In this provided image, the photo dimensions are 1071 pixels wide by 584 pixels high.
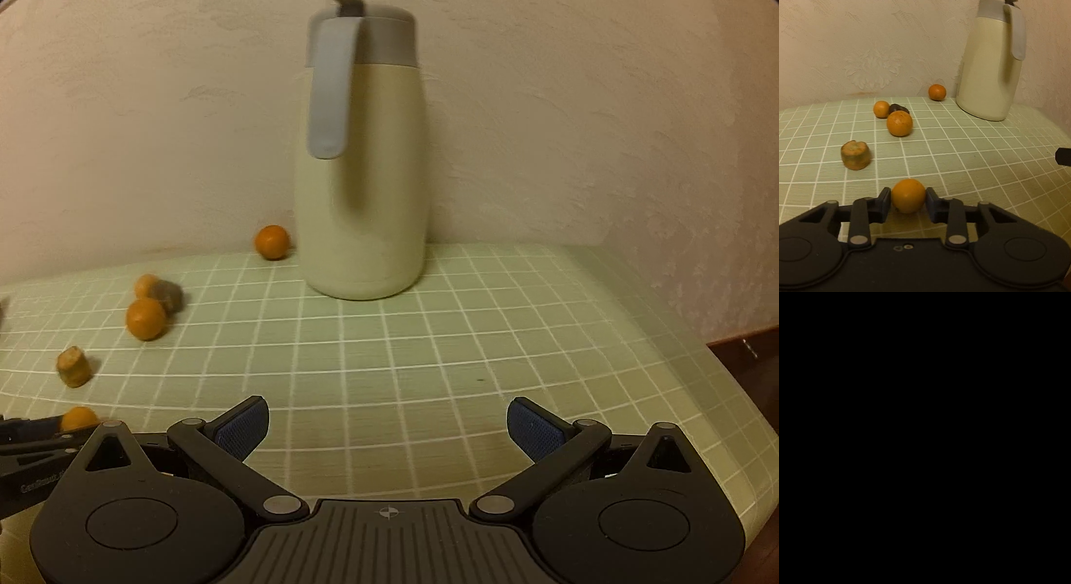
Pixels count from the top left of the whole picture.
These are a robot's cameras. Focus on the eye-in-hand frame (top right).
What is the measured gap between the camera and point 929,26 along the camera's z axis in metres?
0.319

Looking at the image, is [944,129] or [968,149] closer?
[968,149]

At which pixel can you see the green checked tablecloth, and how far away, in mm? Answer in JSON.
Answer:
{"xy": [980, 157], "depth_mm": 240}

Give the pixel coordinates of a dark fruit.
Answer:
[898, 108]

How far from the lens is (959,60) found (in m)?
0.390

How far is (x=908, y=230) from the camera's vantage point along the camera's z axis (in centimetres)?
13.9

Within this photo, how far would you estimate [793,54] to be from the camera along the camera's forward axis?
0.256 meters

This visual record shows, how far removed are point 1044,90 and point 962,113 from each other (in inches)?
17.79

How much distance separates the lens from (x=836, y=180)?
0.172 m

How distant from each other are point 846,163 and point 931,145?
0.124 m

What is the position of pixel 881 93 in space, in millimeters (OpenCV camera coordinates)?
(-104, -130, 391)

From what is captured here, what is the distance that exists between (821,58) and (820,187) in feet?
1.011

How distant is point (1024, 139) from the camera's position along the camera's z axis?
12.16 inches

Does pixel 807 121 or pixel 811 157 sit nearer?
pixel 811 157

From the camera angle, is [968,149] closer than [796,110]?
Yes

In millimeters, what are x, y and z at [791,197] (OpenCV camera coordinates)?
(-150, 58, 138)

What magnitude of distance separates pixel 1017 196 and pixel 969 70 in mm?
257

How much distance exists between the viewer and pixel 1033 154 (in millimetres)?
269

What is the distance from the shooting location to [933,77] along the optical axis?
40.2 cm

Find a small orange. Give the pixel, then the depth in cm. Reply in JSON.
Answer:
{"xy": [908, 196], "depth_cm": 13.3}
